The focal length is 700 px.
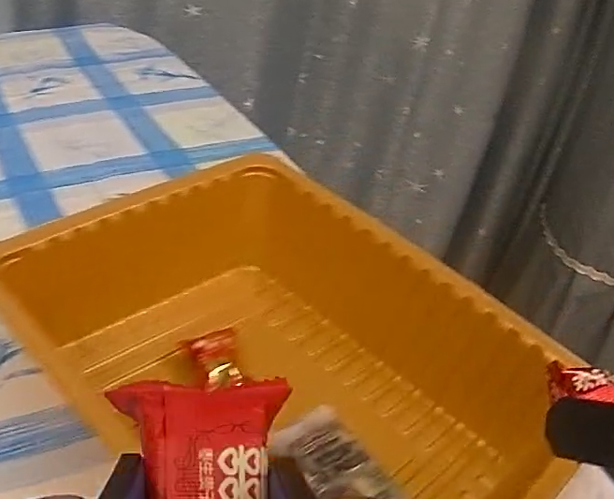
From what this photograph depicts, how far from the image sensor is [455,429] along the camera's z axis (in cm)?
37.7

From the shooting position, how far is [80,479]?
305mm

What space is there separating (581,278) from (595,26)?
0.499 metres

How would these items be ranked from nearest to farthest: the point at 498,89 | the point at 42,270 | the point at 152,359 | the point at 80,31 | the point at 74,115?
1. the point at 42,270
2. the point at 152,359
3. the point at 74,115
4. the point at 80,31
5. the point at 498,89

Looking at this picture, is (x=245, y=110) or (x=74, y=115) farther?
(x=245, y=110)

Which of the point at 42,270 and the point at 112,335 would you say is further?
the point at 112,335

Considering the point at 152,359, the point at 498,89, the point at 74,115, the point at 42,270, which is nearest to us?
the point at 42,270

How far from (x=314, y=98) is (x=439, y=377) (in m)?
0.877

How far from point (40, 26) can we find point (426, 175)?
0.745 metres

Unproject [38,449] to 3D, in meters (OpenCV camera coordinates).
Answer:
(-0.129, 0.097, 0.313)

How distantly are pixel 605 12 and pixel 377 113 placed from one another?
0.507m

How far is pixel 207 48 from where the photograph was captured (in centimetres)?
93.9

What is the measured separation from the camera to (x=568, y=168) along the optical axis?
4.412ft

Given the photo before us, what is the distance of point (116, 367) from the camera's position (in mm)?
365

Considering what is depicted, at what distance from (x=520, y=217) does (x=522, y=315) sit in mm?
228

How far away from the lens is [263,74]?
1008 mm

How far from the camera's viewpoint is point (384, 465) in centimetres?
34.9

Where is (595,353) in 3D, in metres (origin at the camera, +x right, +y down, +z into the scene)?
(0.620, 0.209, 1.392)

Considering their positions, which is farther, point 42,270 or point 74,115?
point 74,115

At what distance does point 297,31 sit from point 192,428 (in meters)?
0.994

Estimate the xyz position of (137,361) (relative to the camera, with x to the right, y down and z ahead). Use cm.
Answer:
(-9.3, 6.1, 37.2)

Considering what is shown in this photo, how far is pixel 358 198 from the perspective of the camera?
1.329m

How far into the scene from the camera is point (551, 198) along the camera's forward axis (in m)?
1.407
